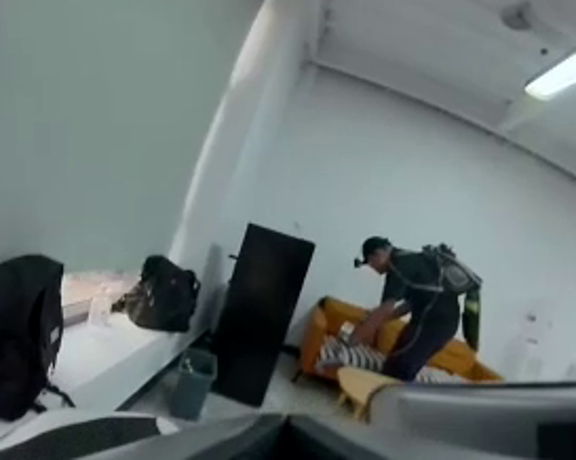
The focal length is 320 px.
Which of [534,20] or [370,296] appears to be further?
[370,296]

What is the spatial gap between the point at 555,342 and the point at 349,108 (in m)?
3.299

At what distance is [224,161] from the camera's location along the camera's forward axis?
1.895m

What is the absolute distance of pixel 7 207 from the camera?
639mm

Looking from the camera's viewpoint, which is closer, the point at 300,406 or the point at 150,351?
the point at 150,351

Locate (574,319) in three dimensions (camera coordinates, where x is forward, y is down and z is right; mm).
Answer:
(2744, 927, 3178)

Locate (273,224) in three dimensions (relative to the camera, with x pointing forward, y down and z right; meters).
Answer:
(2.887, -0.049, -0.133)

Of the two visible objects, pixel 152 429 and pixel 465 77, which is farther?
pixel 465 77

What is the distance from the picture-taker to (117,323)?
1339 millimetres

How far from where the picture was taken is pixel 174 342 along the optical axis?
173.5cm

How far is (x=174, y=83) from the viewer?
49.56 inches

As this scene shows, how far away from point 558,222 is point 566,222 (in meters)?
0.130

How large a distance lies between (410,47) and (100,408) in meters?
3.233

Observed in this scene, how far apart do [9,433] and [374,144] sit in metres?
3.097

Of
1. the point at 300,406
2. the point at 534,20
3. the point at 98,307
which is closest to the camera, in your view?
the point at 98,307

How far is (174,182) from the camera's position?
5.237ft

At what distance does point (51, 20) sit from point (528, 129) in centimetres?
378.5

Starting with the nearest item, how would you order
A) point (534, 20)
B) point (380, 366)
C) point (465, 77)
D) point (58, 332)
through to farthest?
point (58, 332) → point (534, 20) → point (380, 366) → point (465, 77)

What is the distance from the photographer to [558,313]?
2753mm

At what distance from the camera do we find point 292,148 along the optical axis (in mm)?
2929

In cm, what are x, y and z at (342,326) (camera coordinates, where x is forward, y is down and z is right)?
(254.4, 79.5, 45.9)

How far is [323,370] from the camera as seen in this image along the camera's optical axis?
2181mm

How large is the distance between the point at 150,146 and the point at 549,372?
4.161 m
